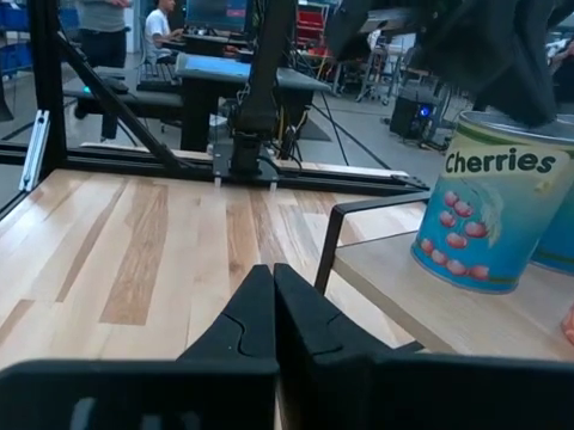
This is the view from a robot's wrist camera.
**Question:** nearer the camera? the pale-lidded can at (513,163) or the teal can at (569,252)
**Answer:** The pale-lidded can.

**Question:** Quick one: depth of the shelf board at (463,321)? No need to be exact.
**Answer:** 21 cm.

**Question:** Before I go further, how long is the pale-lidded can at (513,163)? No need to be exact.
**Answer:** 10 cm.

